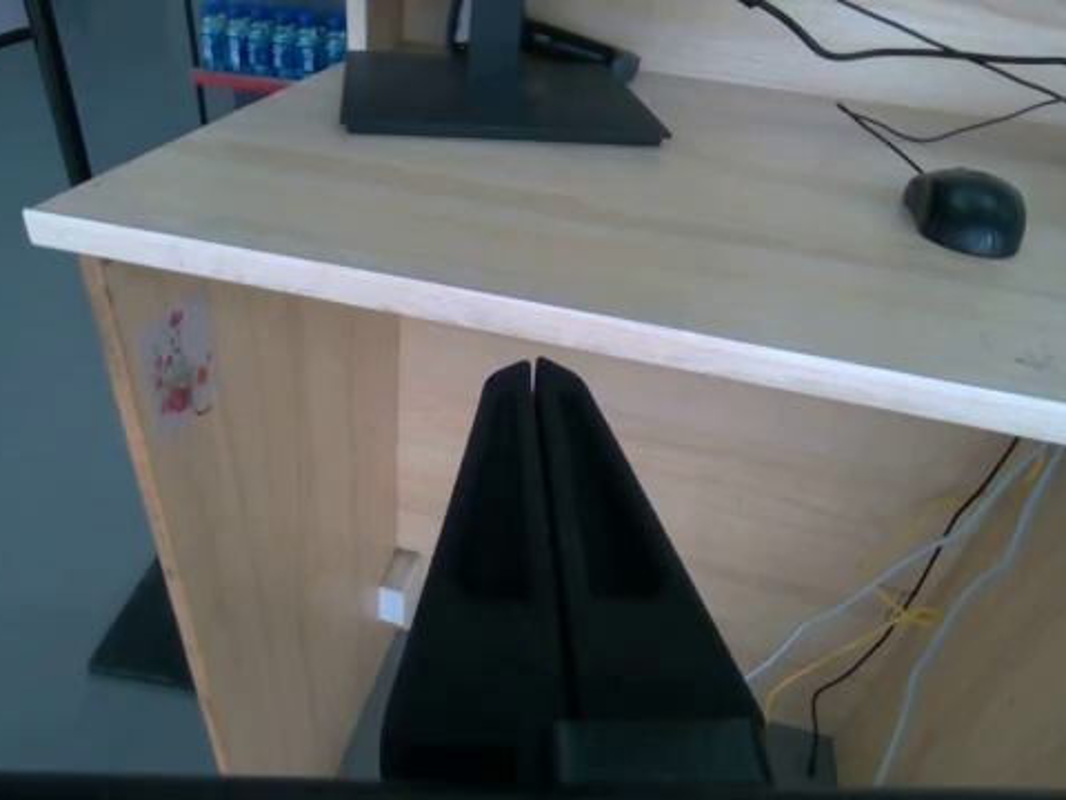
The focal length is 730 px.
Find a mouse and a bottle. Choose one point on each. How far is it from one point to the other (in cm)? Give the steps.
Mouse: at (962, 201), depth ≈ 40.1 cm
Bottle: at (283, 43), depth ≈ 194.5 cm
Gap across the image ≈ 117.6 cm
Depth gap = 194.5 − 40.1 = 154.4 cm
Straight-line distance = √(gap across the image² + depth gap²) = √(117.6² + 154.4²) = 194.1 cm
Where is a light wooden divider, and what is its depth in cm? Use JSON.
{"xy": [267, 478], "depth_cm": 60.7}
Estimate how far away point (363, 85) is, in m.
0.52
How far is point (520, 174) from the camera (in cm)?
43.8
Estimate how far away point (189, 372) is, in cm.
47.2
